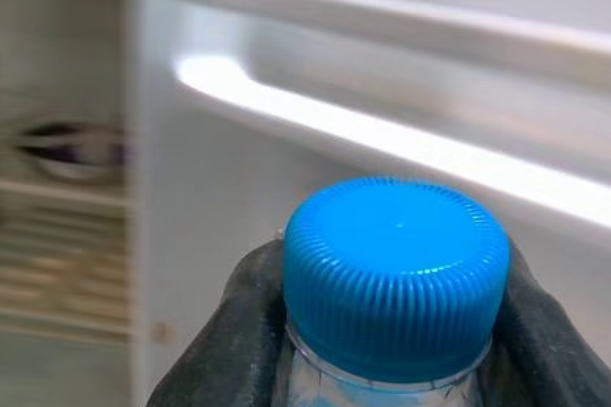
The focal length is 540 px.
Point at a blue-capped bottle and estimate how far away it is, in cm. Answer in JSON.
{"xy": [396, 264], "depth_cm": 6.4}
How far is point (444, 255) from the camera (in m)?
0.066
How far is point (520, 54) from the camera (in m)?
0.153
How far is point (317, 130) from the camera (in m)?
0.199
